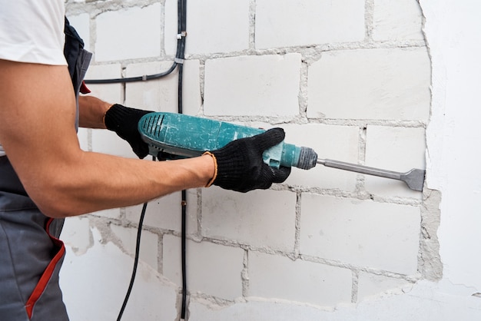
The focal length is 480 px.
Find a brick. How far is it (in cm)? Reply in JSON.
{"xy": [370, 84], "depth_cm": 98.5}
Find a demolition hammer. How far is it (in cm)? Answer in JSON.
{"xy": [221, 133], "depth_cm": 94.4}
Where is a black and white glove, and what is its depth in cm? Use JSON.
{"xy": [248, 163], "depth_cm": 88.4}
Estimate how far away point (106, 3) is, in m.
1.292
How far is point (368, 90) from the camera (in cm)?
98.8
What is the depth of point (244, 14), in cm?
110.2
